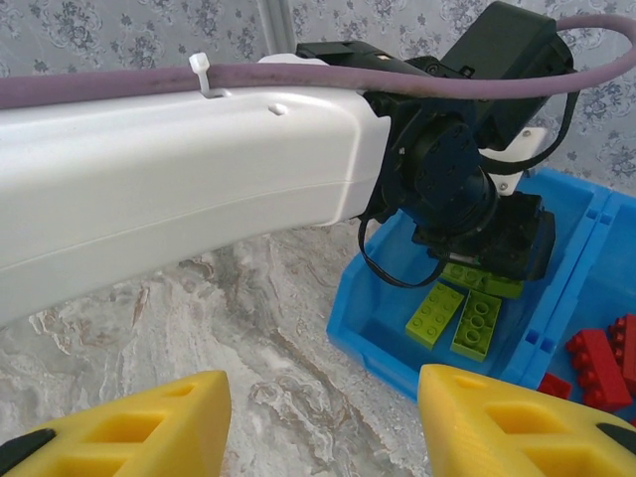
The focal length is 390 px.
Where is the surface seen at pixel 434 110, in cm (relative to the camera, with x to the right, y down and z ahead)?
(4.8, -5.3, 15.9)

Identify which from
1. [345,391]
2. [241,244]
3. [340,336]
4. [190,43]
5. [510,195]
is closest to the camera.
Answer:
[510,195]

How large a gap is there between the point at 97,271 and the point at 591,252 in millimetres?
346

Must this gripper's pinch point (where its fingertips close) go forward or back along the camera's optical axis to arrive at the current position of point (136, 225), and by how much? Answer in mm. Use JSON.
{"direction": "forward", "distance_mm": 19}

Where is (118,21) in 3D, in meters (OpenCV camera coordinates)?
(-0.245, -0.265, 0.468)

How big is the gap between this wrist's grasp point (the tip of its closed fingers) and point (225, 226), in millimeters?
66

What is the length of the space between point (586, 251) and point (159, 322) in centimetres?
43.6

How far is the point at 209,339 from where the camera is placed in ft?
1.413

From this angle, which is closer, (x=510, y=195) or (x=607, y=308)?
(x=510, y=195)

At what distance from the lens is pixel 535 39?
198 millimetres

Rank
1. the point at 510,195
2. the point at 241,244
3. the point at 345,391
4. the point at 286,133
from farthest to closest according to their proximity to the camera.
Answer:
the point at 241,244 → the point at 345,391 → the point at 510,195 → the point at 286,133

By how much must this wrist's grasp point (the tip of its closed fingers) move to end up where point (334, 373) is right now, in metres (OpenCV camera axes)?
(0.014, 0.100, 0.298)

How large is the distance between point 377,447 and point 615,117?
1.457 ft

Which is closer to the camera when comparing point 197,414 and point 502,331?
point 197,414

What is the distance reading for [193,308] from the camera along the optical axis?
0.457 m

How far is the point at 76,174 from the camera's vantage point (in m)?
0.095

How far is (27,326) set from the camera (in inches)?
18.55

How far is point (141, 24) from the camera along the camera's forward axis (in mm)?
490

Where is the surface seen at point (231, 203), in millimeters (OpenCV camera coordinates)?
(-29, -12, 129)

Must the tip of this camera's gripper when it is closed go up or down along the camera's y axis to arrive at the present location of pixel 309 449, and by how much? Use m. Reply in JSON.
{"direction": "down", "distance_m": 0.157}

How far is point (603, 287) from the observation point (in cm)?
39.7

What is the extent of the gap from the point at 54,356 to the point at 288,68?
0.467 meters

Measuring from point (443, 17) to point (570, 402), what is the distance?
0.529 m

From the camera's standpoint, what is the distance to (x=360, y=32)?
578 mm

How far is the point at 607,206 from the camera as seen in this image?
33.3 centimetres

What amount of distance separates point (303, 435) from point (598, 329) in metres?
0.287

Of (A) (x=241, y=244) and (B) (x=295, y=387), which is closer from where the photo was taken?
(B) (x=295, y=387)
